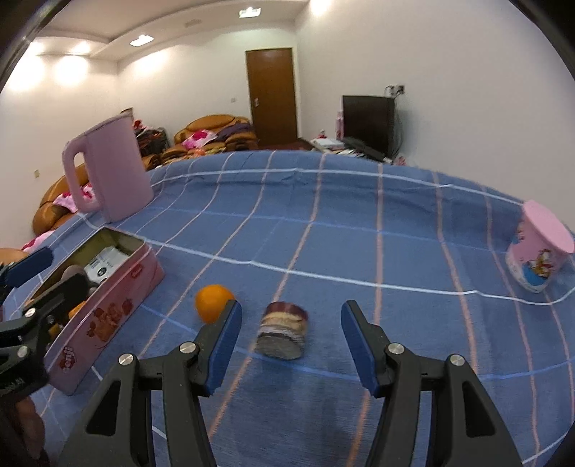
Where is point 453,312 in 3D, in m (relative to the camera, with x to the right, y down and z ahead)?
(0.148, 0.059, 0.152)

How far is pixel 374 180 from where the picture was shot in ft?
0.933

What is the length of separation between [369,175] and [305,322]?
23.3cm

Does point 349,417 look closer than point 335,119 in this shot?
Yes

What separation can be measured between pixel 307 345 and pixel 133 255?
0.598ft

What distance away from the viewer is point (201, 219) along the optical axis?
31.5 cm

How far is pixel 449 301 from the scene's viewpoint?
0.536 feet

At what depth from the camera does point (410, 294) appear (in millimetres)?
179

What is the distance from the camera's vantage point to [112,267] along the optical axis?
237mm

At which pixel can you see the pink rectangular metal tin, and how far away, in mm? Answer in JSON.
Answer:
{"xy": [108, 316], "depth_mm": 151}

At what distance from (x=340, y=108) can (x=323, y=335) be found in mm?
2663

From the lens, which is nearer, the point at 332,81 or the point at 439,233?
the point at 439,233

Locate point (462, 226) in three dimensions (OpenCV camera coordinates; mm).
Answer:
(240, -29, 238)

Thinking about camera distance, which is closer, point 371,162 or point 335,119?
point 371,162

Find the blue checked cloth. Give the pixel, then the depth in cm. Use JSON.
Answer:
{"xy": [359, 223], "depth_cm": 27.5}

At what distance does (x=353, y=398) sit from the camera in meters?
0.115

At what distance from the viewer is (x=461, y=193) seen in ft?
0.788

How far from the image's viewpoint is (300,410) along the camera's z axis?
11.4 centimetres

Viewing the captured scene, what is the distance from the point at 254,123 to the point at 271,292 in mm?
4358
